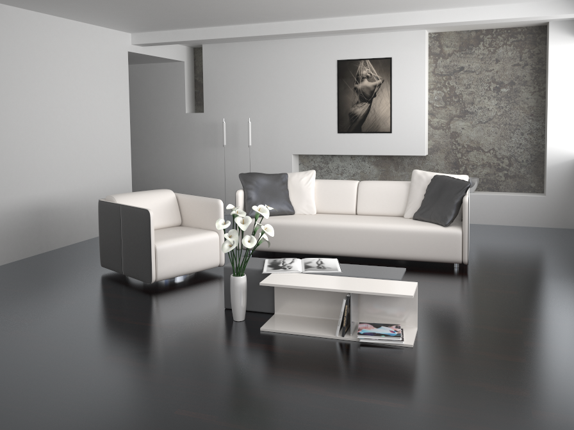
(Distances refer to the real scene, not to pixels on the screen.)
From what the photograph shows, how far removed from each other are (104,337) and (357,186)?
3154 mm

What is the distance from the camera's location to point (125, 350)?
3.46 metres

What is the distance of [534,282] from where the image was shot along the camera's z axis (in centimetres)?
471

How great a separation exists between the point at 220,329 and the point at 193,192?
16.7 feet

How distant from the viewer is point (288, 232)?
553cm

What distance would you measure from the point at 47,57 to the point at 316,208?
3250 millimetres

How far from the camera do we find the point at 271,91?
26.0 ft

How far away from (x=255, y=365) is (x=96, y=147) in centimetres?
430

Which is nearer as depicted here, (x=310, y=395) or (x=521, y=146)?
(x=310, y=395)

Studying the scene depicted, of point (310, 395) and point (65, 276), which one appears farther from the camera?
point (65, 276)

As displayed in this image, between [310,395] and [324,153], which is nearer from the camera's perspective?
[310,395]

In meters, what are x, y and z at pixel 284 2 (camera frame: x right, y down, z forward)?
(-0.02, -2.06, 5.29)

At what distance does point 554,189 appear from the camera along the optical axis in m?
6.87

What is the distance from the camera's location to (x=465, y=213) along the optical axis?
4.99 m

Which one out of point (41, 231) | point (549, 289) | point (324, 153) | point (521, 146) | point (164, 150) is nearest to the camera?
point (549, 289)

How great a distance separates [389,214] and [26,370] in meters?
3.66

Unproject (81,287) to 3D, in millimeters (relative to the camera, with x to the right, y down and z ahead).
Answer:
(-1692, 593, 4734)

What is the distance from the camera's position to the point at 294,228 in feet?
18.1

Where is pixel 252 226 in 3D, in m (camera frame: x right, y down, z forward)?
(-0.34, 0.11, 5.64)

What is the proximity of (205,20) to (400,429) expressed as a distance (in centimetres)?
499

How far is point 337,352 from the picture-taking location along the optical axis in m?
3.39

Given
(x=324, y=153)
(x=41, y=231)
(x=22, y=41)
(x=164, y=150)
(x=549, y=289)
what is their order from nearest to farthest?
(x=549, y=289) < (x=22, y=41) < (x=41, y=231) < (x=324, y=153) < (x=164, y=150)

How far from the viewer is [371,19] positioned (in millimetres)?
6000
